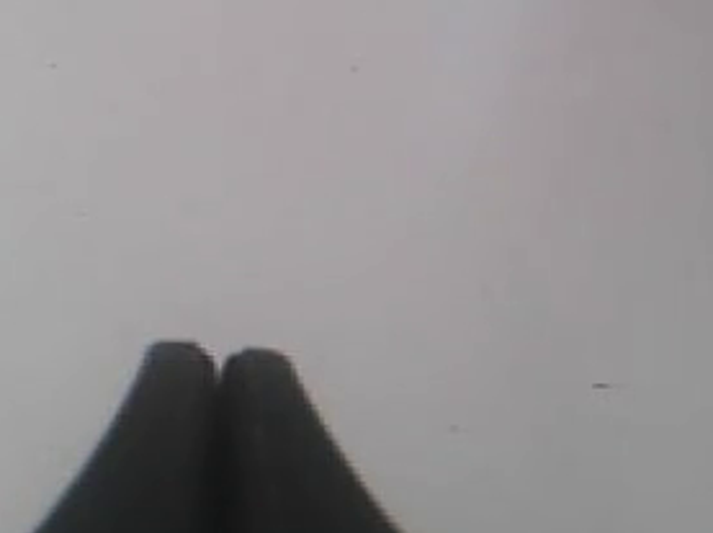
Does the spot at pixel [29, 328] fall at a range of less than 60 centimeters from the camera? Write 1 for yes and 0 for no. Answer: 1
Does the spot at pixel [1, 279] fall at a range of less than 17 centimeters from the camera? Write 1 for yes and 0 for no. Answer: 0
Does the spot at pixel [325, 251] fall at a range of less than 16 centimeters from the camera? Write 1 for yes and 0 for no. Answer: 0
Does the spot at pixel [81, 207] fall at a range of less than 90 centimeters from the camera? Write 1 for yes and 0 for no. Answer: 1
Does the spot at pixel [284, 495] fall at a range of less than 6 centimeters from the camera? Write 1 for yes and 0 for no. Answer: 0
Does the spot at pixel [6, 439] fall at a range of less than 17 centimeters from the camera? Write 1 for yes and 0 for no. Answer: 0
